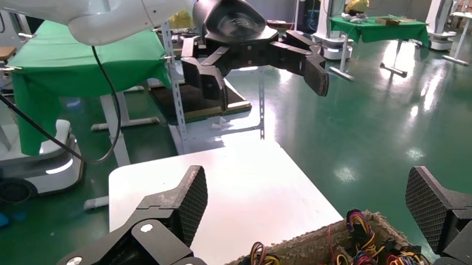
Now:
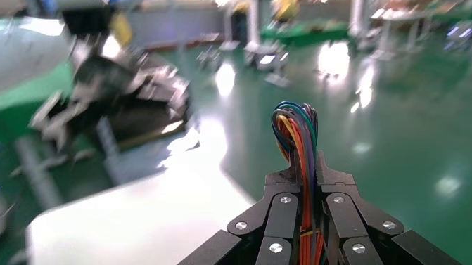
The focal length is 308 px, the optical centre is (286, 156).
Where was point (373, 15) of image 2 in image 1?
[453, 13]
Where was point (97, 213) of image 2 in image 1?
[167, 175]
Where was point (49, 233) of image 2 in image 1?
[124, 184]
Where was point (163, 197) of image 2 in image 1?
[230, 170]
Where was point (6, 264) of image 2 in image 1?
[81, 207]
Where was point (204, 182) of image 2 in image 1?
[270, 161]
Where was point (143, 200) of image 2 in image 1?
[211, 170]
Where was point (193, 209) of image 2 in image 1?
[259, 187]
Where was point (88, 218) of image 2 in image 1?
[159, 179]
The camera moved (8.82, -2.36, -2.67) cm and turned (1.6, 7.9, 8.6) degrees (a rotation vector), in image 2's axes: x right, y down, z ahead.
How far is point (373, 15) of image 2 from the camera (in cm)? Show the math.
Match in image 1: (453, 13)
Lens distortion: small
Without the rotation = (453, 13) rotated by (-1.6, -7.9, -8.6) degrees = (380, 12)
Disparity in x = 380 - 373 = 7 px, too small to triangulate
Depth by eye ≈ 427.9 cm
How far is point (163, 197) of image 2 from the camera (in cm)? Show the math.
Match in image 1: (230, 170)
Lens distortion: small
Without the rotation = (230, 170) rotated by (-1.6, -7.9, -8.6) degrees = (188, 191)
Disparity in x = 188 - 163 = 25 px
Pixels from centre = 188 - 286 = -98 px
Depth = (focal length · move right - pixels from centre · move ahead) / disparity = (308 · 8.82 - (-98) · (-2.67)) / 25 = (2716.56 - 261.66) / 25 = 2454.9 / 25 = 98.2 cm
